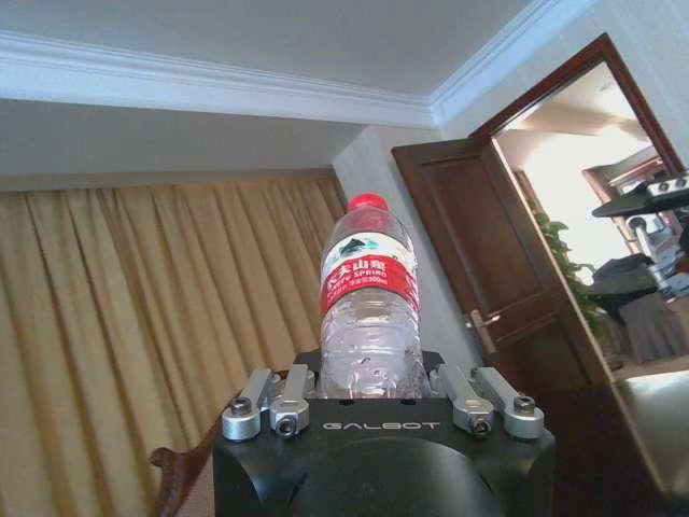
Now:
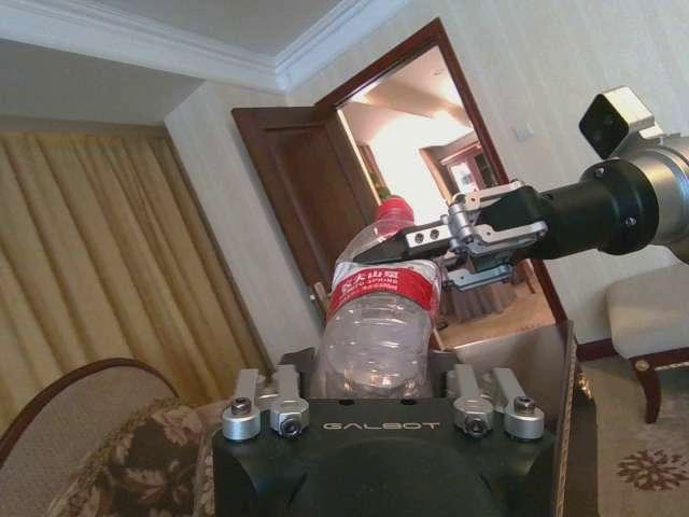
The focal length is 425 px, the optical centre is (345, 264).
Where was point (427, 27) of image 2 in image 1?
[593, 44]
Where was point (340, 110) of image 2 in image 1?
[495, 138]
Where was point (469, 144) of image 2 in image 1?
[646, 161]
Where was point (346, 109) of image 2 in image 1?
[501, 137]
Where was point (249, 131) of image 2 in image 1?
[407, 167]
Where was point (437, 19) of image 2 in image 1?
[604, 35]
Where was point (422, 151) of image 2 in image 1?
[586, 172]
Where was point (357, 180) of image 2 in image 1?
[514, 207]
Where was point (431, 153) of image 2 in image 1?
[597, 174]
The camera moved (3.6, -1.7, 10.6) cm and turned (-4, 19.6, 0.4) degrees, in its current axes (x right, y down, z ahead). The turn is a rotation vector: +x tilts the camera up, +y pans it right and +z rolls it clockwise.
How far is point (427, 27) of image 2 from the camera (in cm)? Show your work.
In image 1: (593, 44)
Lens distortion: small
With the camera's turn undone = (593, 44) rotated by (4, -19.6, -0.4) degrees = (429, 34)
Shift in y = 34 − 27 = 7 px, too small to triangulate
Depth by eye ≈ 234.9 cm
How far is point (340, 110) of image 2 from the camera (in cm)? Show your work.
In image 1: (495, 138)
Lens distortion: small
With the camera's turn undone = (495, 138) rotated by (4, -19.6, -0.4) degrees = (344, 113)
Shift in x = 344 − 340 = 4 px, too small to triangulate
Depth by eye ≈ 284.3 cm
